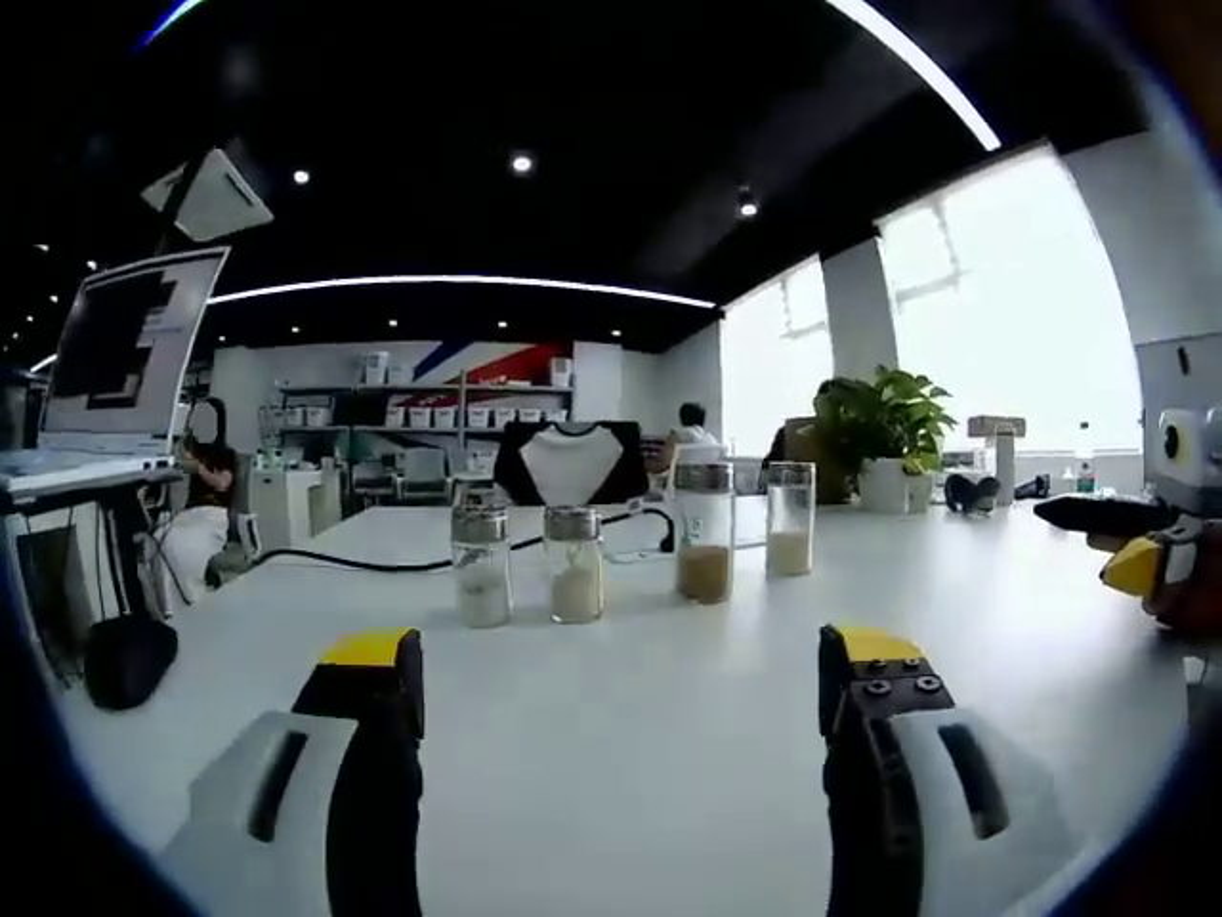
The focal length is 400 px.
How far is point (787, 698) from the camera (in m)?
0.169
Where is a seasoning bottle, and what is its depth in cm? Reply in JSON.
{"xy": [569, 526], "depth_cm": 28.7}
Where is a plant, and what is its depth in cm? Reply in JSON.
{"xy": [884, 419], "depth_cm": 81.7}
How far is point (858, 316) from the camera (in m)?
2.491
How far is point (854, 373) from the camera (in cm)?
258.1
